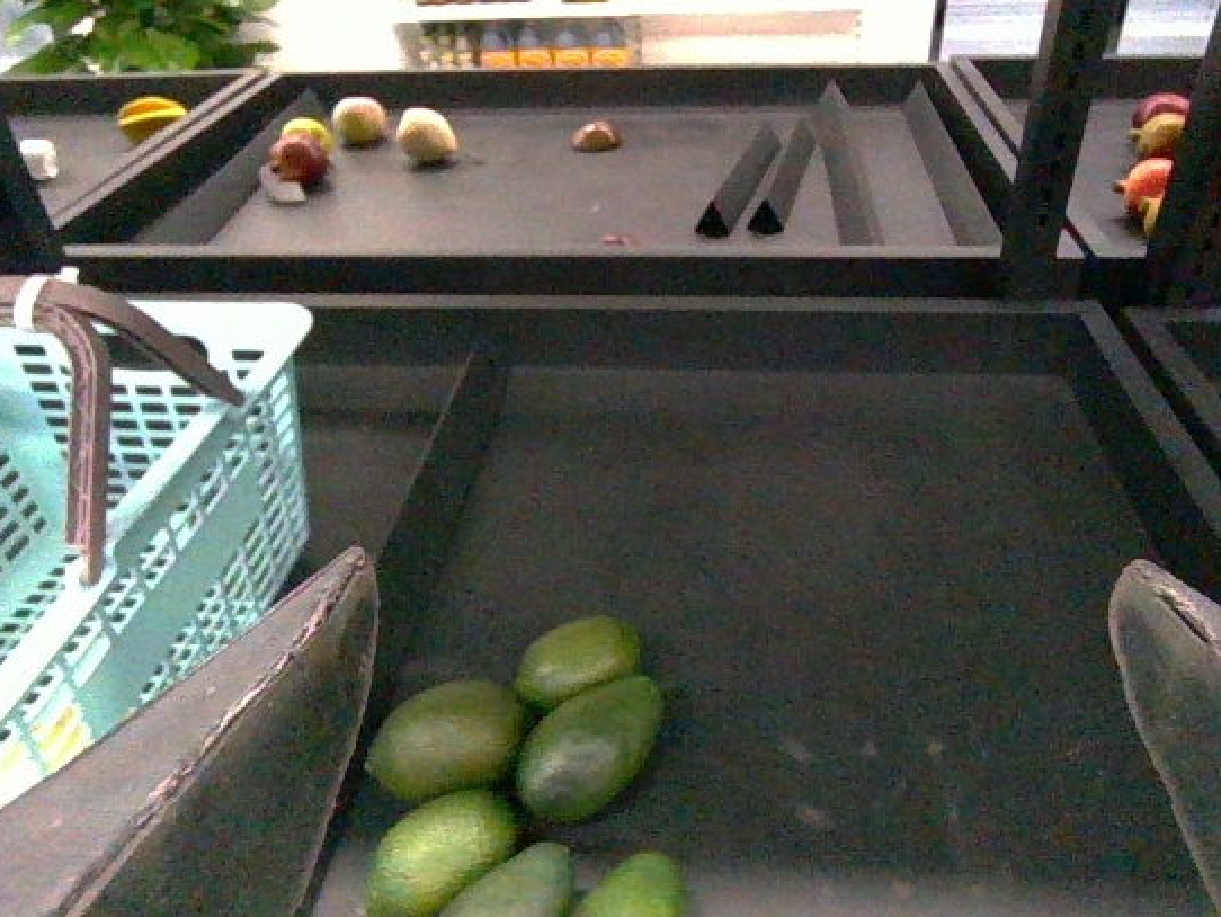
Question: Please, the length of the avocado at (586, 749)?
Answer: around 4.0 inches

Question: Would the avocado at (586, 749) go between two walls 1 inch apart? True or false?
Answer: false

